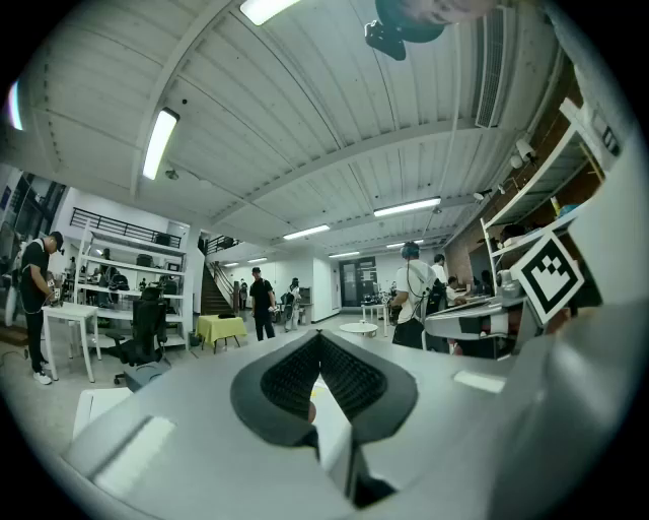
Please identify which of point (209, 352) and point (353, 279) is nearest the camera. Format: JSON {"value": "point (209, 352)"}
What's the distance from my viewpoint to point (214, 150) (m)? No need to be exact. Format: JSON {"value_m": 1.5}
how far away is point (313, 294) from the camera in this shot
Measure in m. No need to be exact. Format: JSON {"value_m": 5.2}
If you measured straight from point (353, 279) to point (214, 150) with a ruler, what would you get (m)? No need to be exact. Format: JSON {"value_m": 6.1}
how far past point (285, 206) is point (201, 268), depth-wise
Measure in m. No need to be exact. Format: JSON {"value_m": 1.4}
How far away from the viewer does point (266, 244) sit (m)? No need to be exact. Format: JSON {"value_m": 4.8}
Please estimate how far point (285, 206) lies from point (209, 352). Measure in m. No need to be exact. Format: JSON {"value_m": 3.2}
